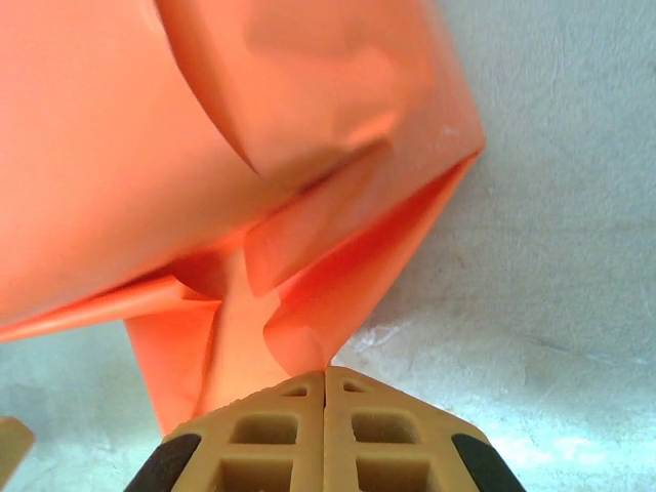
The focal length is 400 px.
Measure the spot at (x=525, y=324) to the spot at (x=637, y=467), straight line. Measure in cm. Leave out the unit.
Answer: 4.0
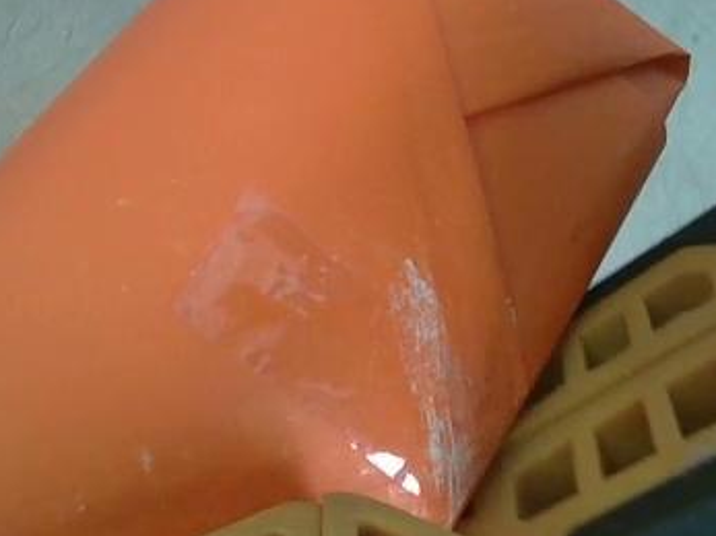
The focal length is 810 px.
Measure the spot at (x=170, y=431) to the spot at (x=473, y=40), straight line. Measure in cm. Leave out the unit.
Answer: 6.8
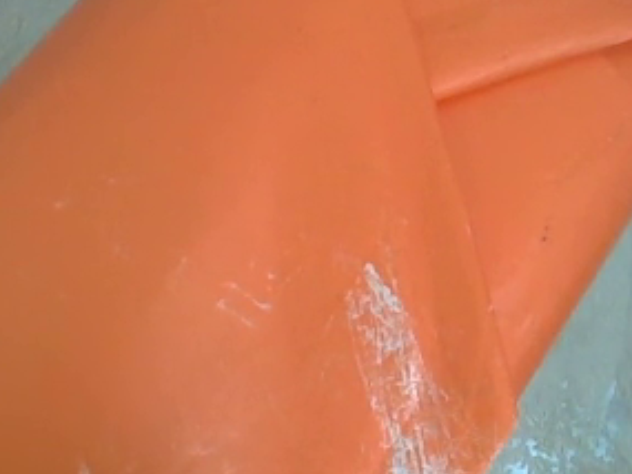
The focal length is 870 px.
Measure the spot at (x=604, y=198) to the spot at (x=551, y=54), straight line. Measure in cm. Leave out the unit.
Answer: 2.1
